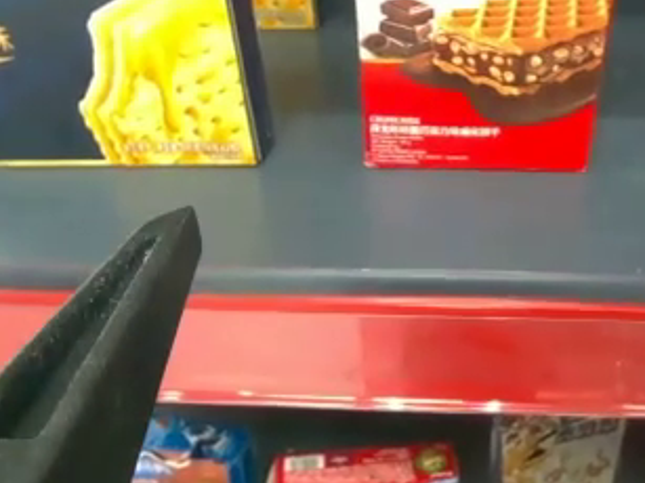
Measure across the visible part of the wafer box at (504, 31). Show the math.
Actual span ~ 9.6 cm
Edge pixels: (358, 31), (610, 31)
Apparent span = 610 - 358 = 252 px
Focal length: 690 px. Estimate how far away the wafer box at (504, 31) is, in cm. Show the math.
Distance = focal length * actual span / apparent span = 690 * 9.6 / 252 = 26.3 cm
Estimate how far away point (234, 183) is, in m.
0.300
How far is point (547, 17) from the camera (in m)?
0.258
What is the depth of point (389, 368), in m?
0.247
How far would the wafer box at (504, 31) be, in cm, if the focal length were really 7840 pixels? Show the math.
Distance = focal length * actual span / apparent span = 7840 * 9.6 / 252 = 298.7 cm
